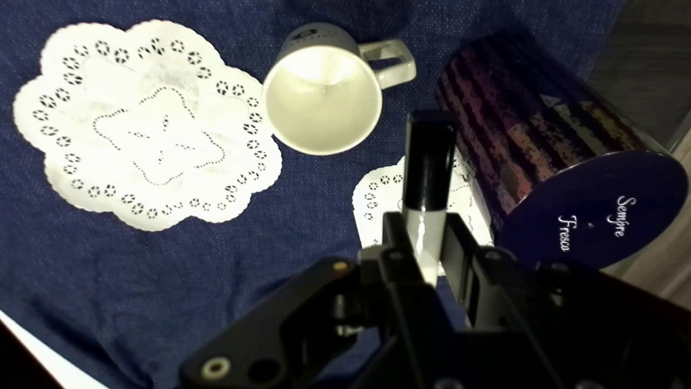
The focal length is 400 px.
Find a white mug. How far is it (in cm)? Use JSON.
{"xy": [324, 103], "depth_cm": 35.9}
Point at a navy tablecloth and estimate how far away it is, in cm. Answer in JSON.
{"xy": [318, 215], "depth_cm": 52.4}
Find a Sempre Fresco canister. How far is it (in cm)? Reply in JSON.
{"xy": [551, 148], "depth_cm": 25.0}
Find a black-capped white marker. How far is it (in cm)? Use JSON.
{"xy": [428, 187], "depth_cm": 15.8}
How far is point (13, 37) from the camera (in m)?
0.348
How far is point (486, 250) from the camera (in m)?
0.131
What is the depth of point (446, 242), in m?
0.160
